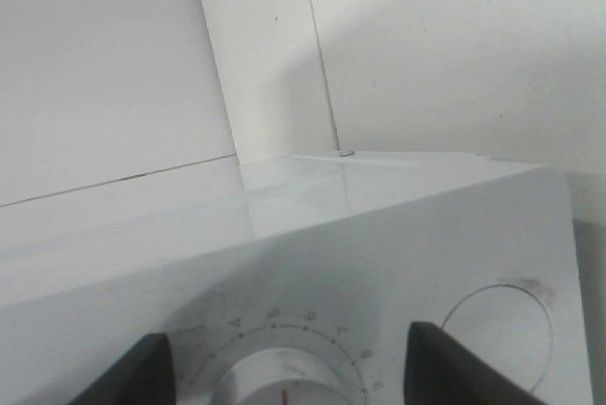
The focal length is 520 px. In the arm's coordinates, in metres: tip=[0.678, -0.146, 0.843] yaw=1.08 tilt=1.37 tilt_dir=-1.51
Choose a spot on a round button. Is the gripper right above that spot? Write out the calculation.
Round button: pixel (496, 334)
Where the gripper would land: (277, 365)
Offset right in the picture: about 0.000 m
Offset up in the picture: about -0.013 m (measured parallel to the ground, though from here the point appears above the landing spot)
Picture right, in the arm's axes = (cos(yaw), sin(yaw)) = (cos(1.08), sin(1.08)) = (0.471, 0.882)
Picture up, in the arm's axes = (-sin(yaw), cos(yaw)) = (-0.882, 0.471)
Move = offset right * picture right + offset up * picture up = 0.000 * (0.471, 0.882) + (-0.013) * (-0.882, 0.471) = (0.011, -0.006) m
Target = tip + move = (0.678, -0.146) + (0.011, -0.006) = (0.689, -0.152) m
Length of the move = sqrt(0.011^2 + (-0.006)^2) = 0.013 m
Lined up (within 0.02 m)? 0.013 < 0.02, so yes
